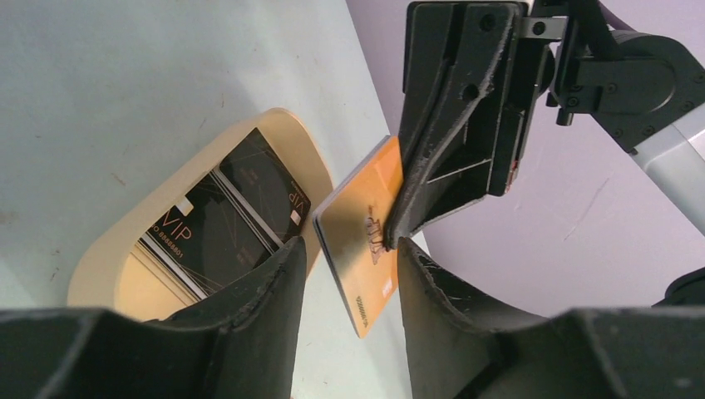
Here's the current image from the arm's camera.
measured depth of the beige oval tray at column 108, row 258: 141 mm.
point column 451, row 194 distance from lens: 198 mm.
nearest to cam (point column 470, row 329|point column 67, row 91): Point column 470, row 329.
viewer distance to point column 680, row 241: 581 mm.
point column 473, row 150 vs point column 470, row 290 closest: Point column 470, row 290.
